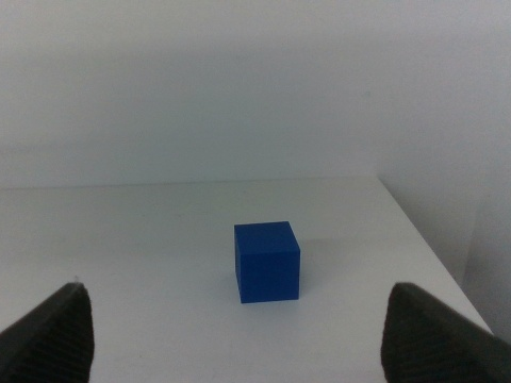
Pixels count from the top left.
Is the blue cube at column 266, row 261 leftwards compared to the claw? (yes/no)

no

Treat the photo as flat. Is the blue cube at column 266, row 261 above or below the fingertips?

above

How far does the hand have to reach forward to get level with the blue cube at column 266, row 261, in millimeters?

249 mm

